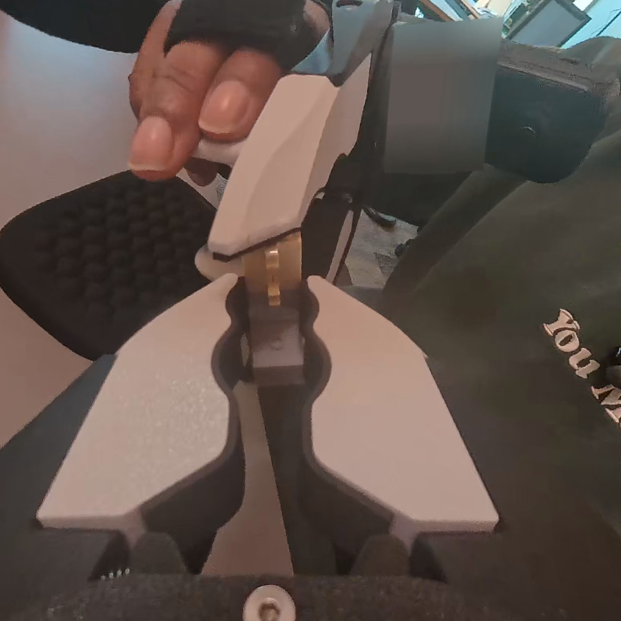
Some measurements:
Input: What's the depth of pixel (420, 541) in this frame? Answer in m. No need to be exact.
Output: 0.06
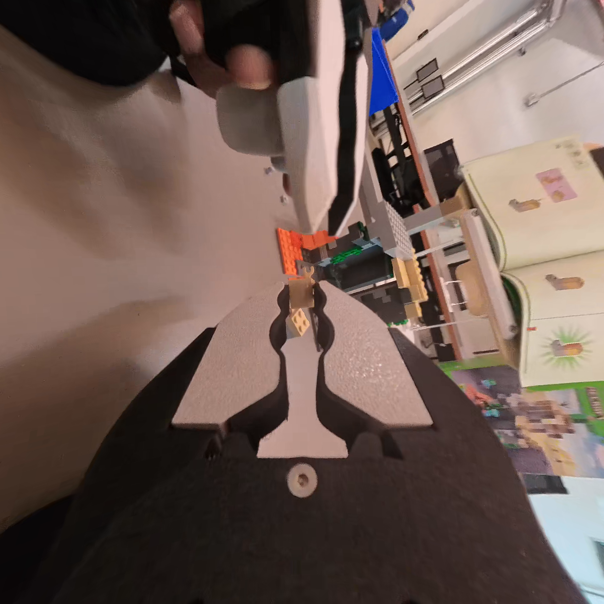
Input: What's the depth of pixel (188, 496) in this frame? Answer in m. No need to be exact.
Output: 0.05
